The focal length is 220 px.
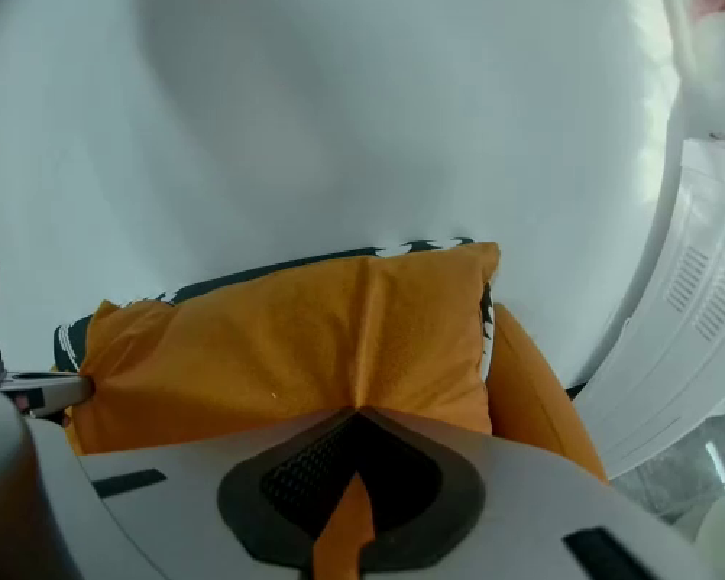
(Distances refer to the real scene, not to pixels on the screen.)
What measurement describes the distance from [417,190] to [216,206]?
0.26 m

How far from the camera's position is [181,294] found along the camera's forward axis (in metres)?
0.31

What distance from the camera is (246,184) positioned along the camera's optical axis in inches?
9.40

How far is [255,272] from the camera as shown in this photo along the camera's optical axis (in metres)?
0.30

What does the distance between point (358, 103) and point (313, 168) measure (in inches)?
3.41

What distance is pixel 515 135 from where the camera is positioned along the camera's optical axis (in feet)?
0.65

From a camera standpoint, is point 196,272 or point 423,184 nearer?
point 423,184

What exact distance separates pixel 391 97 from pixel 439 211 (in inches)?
5.54

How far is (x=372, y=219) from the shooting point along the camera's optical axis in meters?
0.26

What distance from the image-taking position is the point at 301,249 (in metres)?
0.28

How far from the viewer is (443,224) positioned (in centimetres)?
26.1

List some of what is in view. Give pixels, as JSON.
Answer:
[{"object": "orange cushion", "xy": [295, 336]}]

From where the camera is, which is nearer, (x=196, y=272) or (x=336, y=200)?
(x=336, y=200)

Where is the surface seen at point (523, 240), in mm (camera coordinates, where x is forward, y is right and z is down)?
(265, 226, -71)

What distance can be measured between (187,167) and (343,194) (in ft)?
0.70

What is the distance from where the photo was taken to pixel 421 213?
0.838 feet

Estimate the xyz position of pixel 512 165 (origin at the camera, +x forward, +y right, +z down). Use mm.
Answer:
(216, 183, -154)

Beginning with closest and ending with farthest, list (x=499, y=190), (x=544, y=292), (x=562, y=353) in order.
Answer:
(x=499, y=190), (x=544, y=292), (x=562, y=353)
